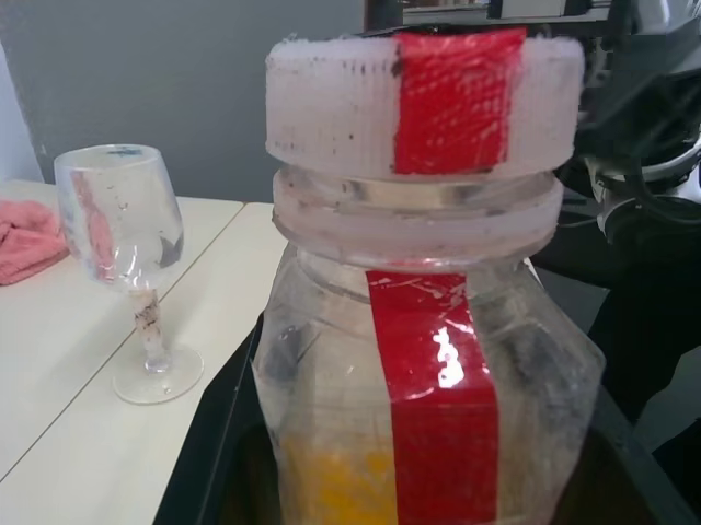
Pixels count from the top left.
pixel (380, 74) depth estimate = 55 mm
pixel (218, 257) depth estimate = 496 mm
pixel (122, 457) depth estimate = 272 mm
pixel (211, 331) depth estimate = 381 mm
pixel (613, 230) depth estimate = 299 mm
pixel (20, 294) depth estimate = 420 mm
